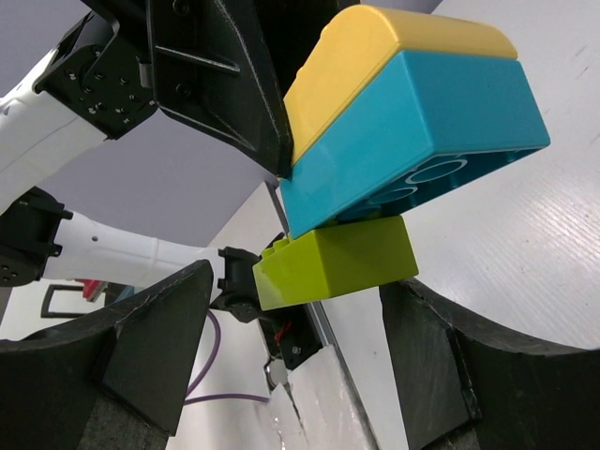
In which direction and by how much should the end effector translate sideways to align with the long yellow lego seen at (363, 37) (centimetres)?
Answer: Right 1.6 cm.
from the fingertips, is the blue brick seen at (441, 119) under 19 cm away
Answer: Yes.
